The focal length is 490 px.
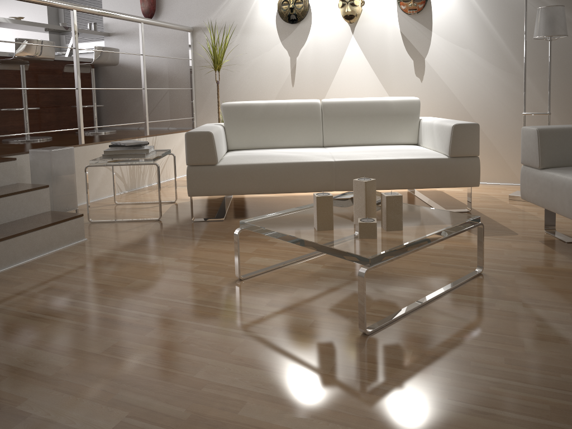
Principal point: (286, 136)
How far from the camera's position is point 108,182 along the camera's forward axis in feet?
12.9

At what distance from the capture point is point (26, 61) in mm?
4151

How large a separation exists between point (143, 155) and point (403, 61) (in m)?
2.33

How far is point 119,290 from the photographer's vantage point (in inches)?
78.8

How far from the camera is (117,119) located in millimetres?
5504

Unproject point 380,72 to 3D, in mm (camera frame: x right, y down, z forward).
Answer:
(831, -556, 4295)

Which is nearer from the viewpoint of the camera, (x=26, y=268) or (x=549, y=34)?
(x=26, y=268)

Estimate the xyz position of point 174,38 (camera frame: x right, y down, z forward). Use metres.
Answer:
(-1.17, -1.02, 5.11)

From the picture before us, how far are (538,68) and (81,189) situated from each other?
362 cm

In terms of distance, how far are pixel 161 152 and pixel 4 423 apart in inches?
92.3

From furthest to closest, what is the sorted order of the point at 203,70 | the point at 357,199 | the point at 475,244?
1. the point at 203,70
2. the point at 475,244
3. the point at 357,199

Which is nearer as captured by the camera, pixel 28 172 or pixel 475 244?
pixel 475 244

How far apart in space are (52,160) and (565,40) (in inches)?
147

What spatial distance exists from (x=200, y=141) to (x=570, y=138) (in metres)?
1.97

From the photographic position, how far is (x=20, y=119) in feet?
15.2

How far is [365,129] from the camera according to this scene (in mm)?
3530

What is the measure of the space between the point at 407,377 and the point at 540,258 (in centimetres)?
122

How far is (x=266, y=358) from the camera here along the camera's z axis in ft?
4.76

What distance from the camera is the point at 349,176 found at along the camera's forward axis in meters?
2.93

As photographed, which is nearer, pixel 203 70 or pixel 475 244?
pixel 475 244

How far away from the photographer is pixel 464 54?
4.01 m

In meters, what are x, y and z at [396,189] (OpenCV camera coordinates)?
(0.67, 0.32, 2.95)

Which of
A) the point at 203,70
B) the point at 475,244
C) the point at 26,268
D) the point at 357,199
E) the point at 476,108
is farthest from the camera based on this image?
the point at 203,70
